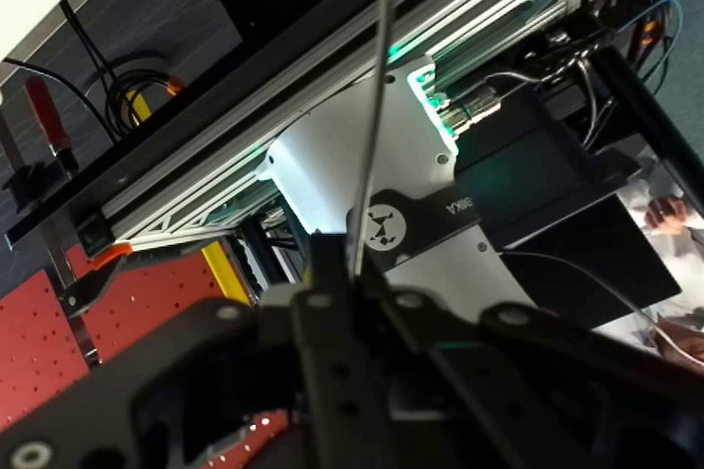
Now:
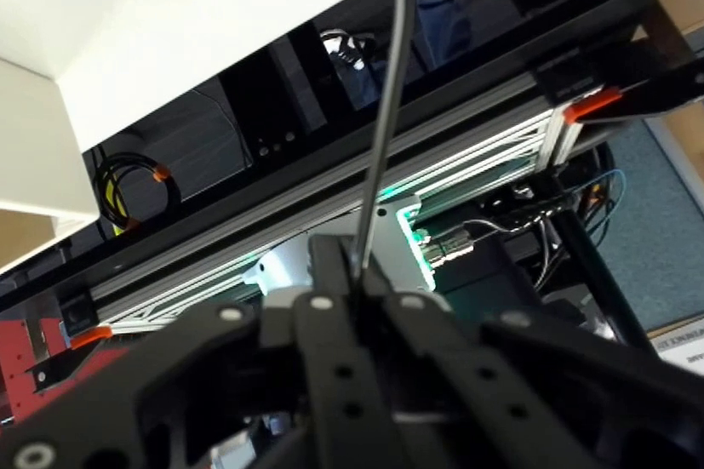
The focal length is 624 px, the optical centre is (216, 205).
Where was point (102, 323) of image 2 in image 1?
[119, 239]
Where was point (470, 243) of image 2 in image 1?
[497, 100]
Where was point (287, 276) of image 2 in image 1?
[298, 167]
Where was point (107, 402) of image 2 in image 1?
on the gripper
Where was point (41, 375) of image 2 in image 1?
[71, 300]
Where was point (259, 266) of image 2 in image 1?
[268, 159]
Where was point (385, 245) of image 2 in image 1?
[398, 119]
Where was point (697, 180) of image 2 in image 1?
out of view
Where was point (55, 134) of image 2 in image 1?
out of view
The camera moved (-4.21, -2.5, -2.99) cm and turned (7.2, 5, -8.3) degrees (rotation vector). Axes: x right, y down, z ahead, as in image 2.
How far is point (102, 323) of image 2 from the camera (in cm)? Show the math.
In image 1: (119, 239)
Lens distortion: small
Corrected for the turn = (119, 239) rotated by (-7.2, -5, 8.3) degrees = (51, 301)
Shift in x = 51 − 102 = -51 px
Pixels from centre = 51 − 216 = -165 px
Depth = (focal length × move right − pixels from centre × move ahead) / shift = (624 × (-4.21) − (-165) × (-2.99)) / (-51) = (-2627.04 − 493.35) / (-51) = -3120.39 / (-51) = 61.2 cm
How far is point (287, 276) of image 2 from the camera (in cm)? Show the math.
In image 1: (298, 167)
Lens distortion: small
Corrected for the turn = (298, 167) rotated by (-7.2, -5, 8.3) degrees = (242, 254)
Shift in x = 242 − 287 = -45 px
Pixels from centre = 242 − 216 = 26 px
Depth = (focal length × move right − pixels from centre × move ahead) / shift = (624 × (-4.21) − 26 × (-2.99)) / (-45) = (-2627.04 − (-77.74)) / (-45) = -2549.3 / (-45) = 56.7 cm
